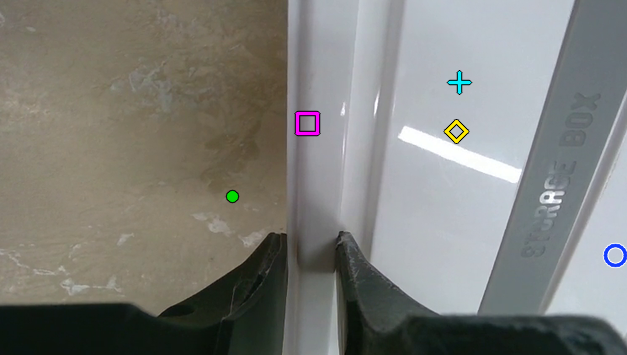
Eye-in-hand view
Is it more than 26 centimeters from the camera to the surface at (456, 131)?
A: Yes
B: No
B
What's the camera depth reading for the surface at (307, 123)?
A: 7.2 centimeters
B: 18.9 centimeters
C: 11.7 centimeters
C
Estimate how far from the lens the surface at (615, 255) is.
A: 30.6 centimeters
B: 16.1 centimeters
B
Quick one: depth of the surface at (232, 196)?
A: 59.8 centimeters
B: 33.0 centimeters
B
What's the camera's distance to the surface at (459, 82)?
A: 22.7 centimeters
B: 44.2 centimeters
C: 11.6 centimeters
C
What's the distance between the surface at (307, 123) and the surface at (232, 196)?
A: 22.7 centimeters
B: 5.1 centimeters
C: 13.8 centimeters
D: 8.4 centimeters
A
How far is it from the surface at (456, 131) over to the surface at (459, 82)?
1.7 centimeters
